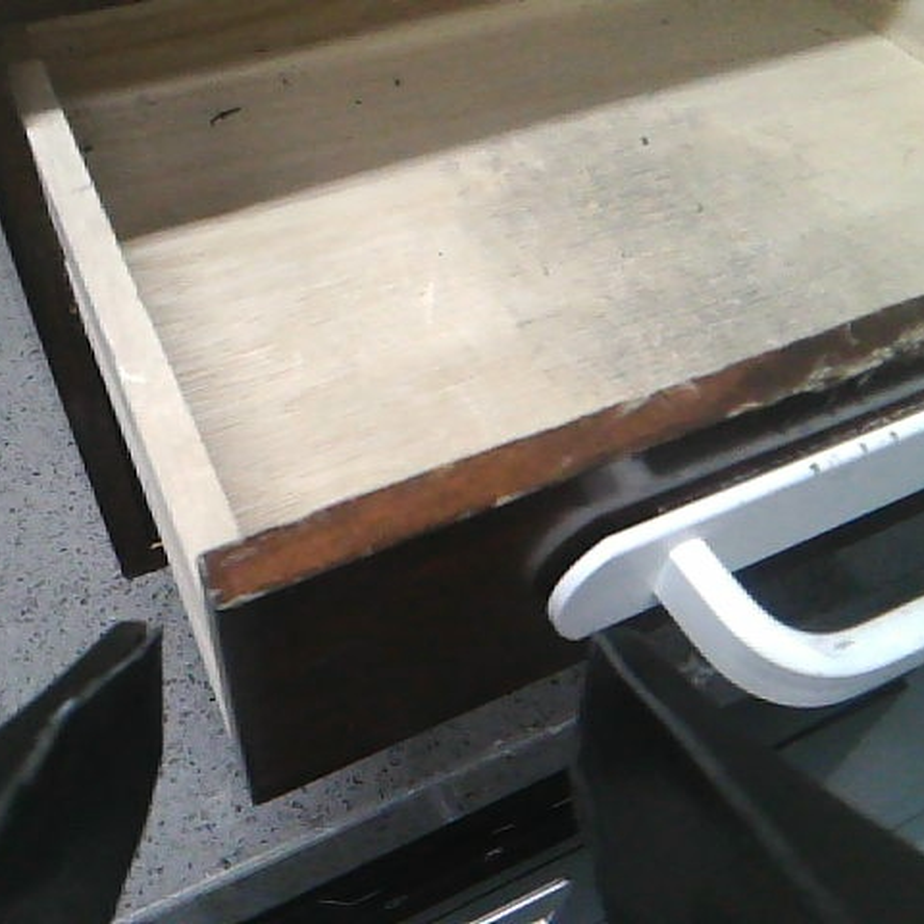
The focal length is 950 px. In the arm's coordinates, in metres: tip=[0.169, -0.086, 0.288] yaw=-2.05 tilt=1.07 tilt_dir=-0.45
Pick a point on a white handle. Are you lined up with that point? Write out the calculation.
White handle: at (815, 661)
Spot straight below the gripper: (376, 885)
Error right in the image ≈ 0.067 m
Error up in the image ≈ 0.018 m
Image right, in the arm's axes = (cos(yaw), sin(yaw)) = (cos(-2.05), sin(-2.05)) = (-0.461, -0.887)
Image up, in the arm's axes = (-sin(yaw), cos(yaw)) = (0.887, -0.461)
Move = error right * image right + error up * image up = 0.067 * (-0.461, -0.887) + 0.018 * (0.887, -0.461) = (-0.015, -0.068) m
Goal = tip + move = (0.169, -0.086) + (-0.015, -0.068) = (0.154, -0.154) m
Length of the move = sqrt((-0.015)^2 + (-0.068)^2) = 0.070 m
Lined up (within 0.02 m)? 0.070 >= 0.02, so no
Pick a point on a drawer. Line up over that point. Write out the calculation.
Drawer: at (397, 616)
Spot straight below the gripper: (376, 885)
Error right in the image ≈ 0.003 m
Error up in the image ≈ 0.022 m
Image right, in the arm's axes = (cos(yaw), sin(yaw)) = (cos(-2.05), sin(-2.05)) = (-0.461, -0.887)
Image up, in the arm's axes = (-sin(yaw), cos(yaw)) = (0.887, -0.461)
Move = error right * image right + error up * image up = 0.003 * (-0.461, -0.887) + 0.022 * (0.887, -0.461) = (0.018, -0.013) m
Goal = tip + move = (0.169, -0.086) + (0.018, -0.013) = (0.187, -0.099) m
Length of the move = sqrt(0.018^2 + (-0.013)^2) = 0.022 m
Lined up to begin with (within 0.02 m)? 0.022 >= 0.02, so no
